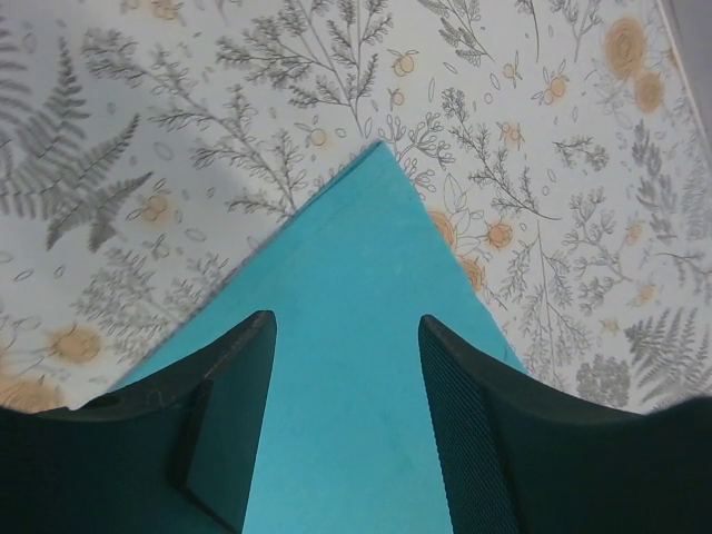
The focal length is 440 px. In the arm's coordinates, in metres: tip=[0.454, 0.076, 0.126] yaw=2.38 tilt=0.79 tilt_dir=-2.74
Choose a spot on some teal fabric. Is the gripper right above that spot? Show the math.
Teal fabric: at (349, 277)
Where the gripper would land: (275, 272)
Gap right in the image: about 0.045 m
Gap up in the image: about -0.005 m
Image right, in the arm's axes = (cos(yaw), sin(yaw)) = (cos(2.38), sin(2.38)) = (-0.724, 0.690)
Image up, in the arm's axes = (-sin(yaw), cos(yaw)) = (-0.690, -0.724)
Move = gap right * image right + gap up * image up = 0.045 * (-0.724, 0.690) + (-0.005) * (-0.690, -0.724) = (-0.029, 0.035) m
Target = tip + move = (0.454, 0.076) + (-0.029, 0.035) = (0.425, 0.111) m
Distance to move = sqrt((-0.029)^2 + 0.035^2) = 0.045 m
Lined up (within 0.02 m)? 0.045 >= 0.02, so no
